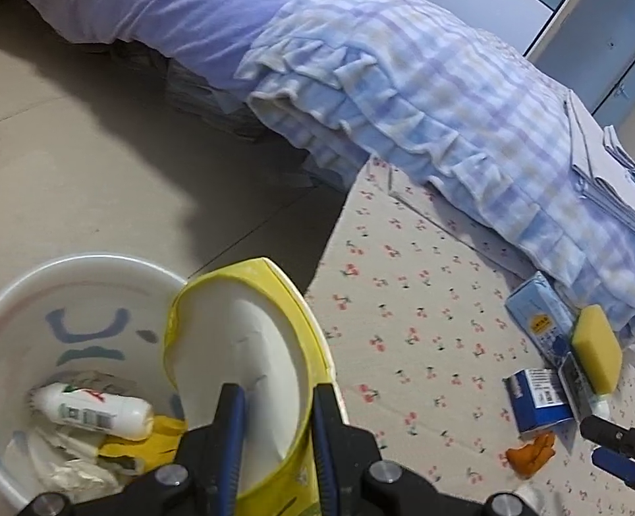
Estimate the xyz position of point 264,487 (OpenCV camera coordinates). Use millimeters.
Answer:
(-14, 66, 102)

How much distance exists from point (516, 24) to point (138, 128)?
208.2cm

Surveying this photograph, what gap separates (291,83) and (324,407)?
464 millimetres

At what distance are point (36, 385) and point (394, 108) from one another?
49.2 centimetres

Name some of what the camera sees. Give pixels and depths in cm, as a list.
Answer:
- yellow paper tub (254,382): 12.3 cm

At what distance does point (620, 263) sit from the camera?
0.433 metres

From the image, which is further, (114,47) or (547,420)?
(114,47)

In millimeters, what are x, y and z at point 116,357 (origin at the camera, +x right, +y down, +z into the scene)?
(-188, 91, 340)

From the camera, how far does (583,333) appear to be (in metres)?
0.349

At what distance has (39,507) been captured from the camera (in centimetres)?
5.2

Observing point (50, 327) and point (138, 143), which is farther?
point (138, 143)

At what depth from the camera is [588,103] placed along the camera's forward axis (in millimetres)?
3078

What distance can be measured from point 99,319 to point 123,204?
44.0 cm

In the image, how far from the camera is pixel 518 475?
0.954ft

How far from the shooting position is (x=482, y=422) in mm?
309

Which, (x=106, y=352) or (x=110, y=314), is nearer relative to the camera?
(x=110, y=314)

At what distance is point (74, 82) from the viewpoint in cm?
82.8

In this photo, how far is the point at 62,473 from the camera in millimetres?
265
